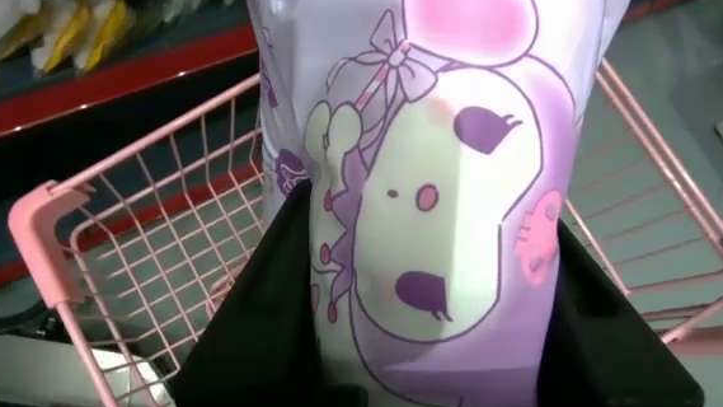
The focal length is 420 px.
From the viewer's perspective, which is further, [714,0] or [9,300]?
[714,0]

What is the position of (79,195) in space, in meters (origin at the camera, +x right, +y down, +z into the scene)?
(-0.208, -0.006, 0.312)

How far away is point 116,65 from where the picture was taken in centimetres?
57.1

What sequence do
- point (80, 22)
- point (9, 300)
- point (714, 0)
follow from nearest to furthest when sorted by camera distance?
point (80, 22) < point (9, 300) < point (714, 0)

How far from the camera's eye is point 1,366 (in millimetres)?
711

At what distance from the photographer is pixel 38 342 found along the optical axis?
0.723 m

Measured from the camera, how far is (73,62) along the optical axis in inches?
21.77

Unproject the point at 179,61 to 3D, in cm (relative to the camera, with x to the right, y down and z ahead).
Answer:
(-25.6, -20.0, 59.5)

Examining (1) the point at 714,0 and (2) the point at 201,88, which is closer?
(2) the point at 201,88

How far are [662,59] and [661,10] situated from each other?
17.2 cm

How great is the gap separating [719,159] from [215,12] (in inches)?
61.90

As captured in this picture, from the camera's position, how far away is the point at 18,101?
549mm

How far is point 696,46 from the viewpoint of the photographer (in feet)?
4.515

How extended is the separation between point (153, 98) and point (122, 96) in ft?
0.151

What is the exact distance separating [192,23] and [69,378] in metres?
0.632

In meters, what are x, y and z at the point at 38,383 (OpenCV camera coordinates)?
(-0.547, 0.305, 0.719)

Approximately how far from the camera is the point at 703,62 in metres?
1.372

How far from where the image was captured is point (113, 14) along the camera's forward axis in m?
0.522

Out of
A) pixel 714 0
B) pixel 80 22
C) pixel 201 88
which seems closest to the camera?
pixel 80 22

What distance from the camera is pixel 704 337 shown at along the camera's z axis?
366 mm

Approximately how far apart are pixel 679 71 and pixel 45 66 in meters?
1.696

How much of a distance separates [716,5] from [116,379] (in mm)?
2086

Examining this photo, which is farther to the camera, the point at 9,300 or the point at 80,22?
the point at 9,300
